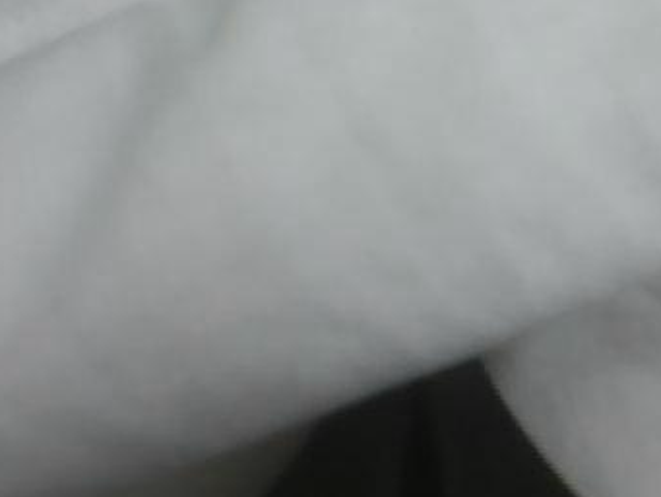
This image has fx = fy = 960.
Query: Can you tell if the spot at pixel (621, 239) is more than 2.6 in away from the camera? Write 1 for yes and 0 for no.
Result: 1
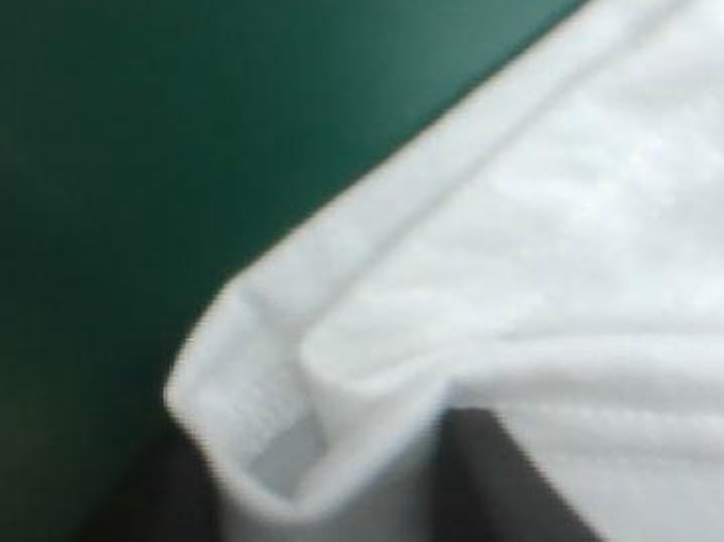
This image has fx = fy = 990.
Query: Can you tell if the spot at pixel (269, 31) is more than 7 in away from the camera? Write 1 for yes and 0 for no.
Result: 0
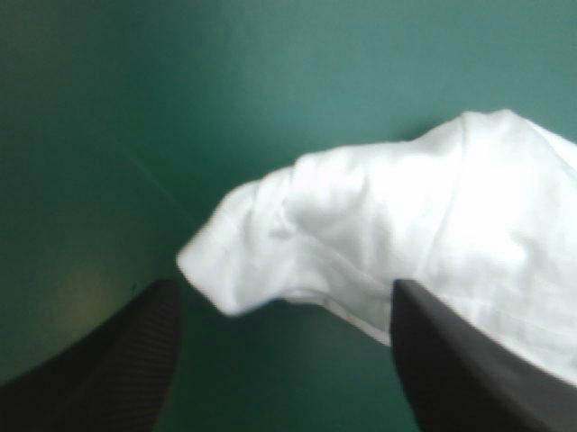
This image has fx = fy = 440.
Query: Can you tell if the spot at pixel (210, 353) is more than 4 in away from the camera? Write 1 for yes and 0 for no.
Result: 1
